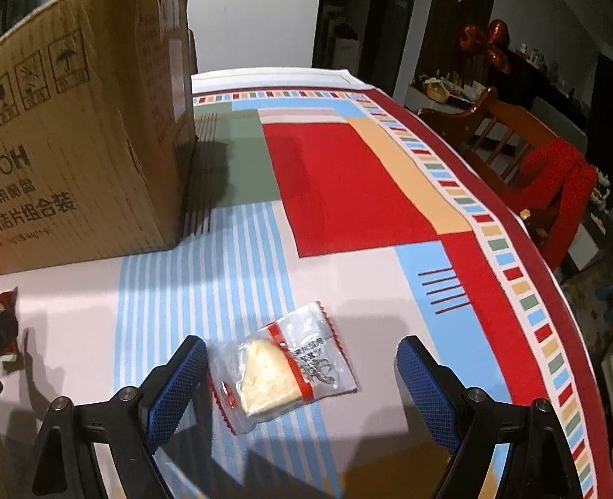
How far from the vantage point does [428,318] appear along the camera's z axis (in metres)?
0.154

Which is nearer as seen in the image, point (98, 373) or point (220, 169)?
point (98, 373)

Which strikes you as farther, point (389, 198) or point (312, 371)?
point (389, 198)

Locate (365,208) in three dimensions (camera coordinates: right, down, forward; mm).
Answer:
(47, -33, 211)

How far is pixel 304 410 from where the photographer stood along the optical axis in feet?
0.384

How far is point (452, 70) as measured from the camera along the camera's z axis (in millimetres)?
1755

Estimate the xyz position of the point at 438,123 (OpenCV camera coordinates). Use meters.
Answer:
(0.308, -0.296, 0.526)

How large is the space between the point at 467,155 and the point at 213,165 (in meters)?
0.618

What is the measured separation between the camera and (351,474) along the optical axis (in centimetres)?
9.6

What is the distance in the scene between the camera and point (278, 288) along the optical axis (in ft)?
0.520

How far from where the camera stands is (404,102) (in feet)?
6.703

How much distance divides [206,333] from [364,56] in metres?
3.452

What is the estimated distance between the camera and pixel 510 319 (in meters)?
0.154

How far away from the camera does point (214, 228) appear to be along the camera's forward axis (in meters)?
0.182

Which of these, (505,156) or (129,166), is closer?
(129,166)

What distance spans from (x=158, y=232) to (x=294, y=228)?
0.093m

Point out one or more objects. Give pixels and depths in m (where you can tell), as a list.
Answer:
- red cloth (560, 179)
- pale biscuit (283, 369): 0.120 m
- box (62, 144)
- red packet (3, 306)

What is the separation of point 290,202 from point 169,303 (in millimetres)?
115
